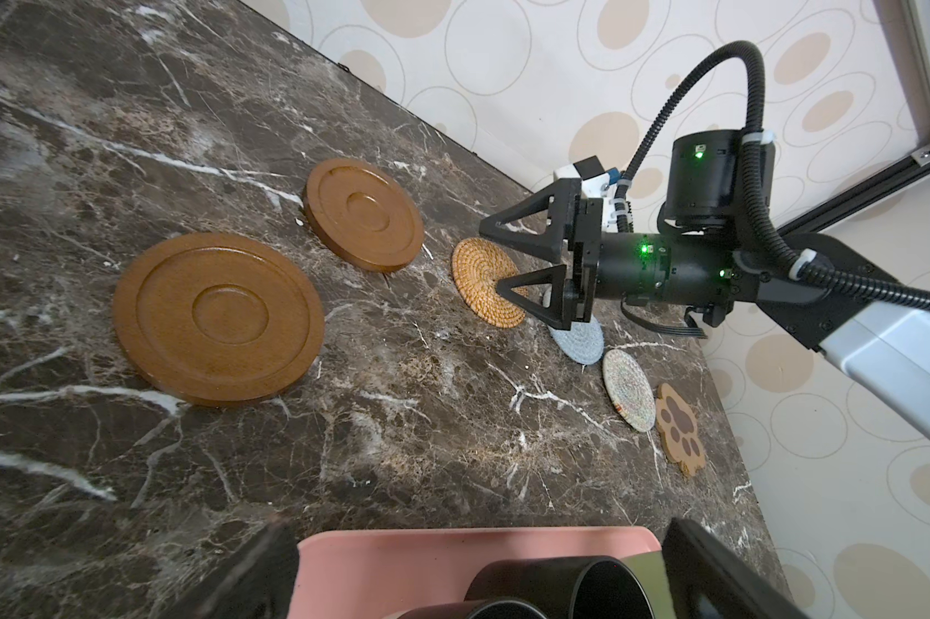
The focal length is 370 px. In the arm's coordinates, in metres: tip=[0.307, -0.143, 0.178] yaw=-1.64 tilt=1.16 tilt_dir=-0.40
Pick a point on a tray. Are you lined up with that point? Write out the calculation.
Tray: pixel (356, 576)
Spot straight below the gripper: (289, 575)
Offset right in the image ~ 0.036 m
Offset up in the image ~ 0.000 m
Image right, in the arm's axes = (cos(yaw), sin(yaw)) = (cos(-1.64), sin(-1.64)) = (-0.069, -0.998)
Image up, in the arm's axes = (-sin(yaw), cos(yaw)) = (0.998, -0.069)
Move = offset right * image right + offset up * image up = 0.036 * (-0.069, -0.998) + 0.000 * (0.998, -0.069) = (-0.002, -0.036) m
New position = tip + move = (0.307, -0.143) + (-0.002, -0.036) = (0.305, -0.179) m
Distance to move = sqrt((-0.002)**2 + (-0.036)**2) = 0.036 m
Lined up (within 0.02 m)? 0.036 >= 0.02, so no
